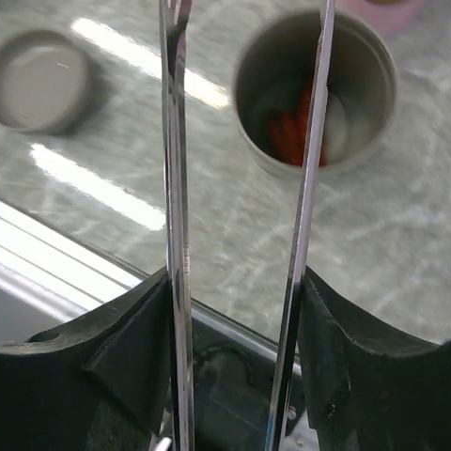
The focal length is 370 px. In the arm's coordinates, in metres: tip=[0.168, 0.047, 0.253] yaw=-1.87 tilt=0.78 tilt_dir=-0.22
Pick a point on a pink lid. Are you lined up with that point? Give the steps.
Pink lid: pixel (388, 19)
Spot straight below the gripper: (267, 218)
Error right in the picture: about 0.113 m
Error up in the picture: about 0.186 m
Picture right, in the arm's axes = (cos(yaw), sin(yaw)) = (cos(-1.87), sin(-1.87)) = (-0.295, -0.956)
Picture up, in the arm's axes = (-sin(yaw), cos(yaw)) = (0.956, -0.295)
Move = error right * picture right + error up * picture up = 0.113 * (-0.295, -0.956) + 0.186 * (0.956, -0.295) = (0.144, -0.163) m
Goal = tip + move = (0.168, 0.047) + (0.144, -0.163) = (0.312, -0.116) m
Distance to move = sqrt(0.144^2 + (-0.163)^2) = 0.217 m
Lined up (within 0.02 m)? 0.217 >= 0.02, so no
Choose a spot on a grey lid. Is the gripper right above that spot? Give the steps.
Grey lid: pixel (35, 84)
Spot straight below the gripper: (267, 218)
Error right in the picture: about -0.245 m
Error up in the picture: about 0.143 m
Picture right, in the arm's axes = (cos(yaw), sin(yaw)) = (cos(-1.87), sin(-1.87)) = (-0.295, -0.956)
Picture up, in the arm's axes = (-sin(yaw), cos(yaw)) = (0.956, -0.295)
Move = error right * picture right + error up * picture up = -0.245 * (-0.295, -0.956) + 0.143 * (0.956, -0.295) = (0.209, 0.192) m
Goal = tip + move = (0.168, 0.047) + (0.209, 0.192) = (0.377, 0.239) m
Distance to move = sqrt(0.209^2 + 0.192^2) = 0.284 m
Lined up (within 0.02 m)? 0.284 >= 0.02, so no
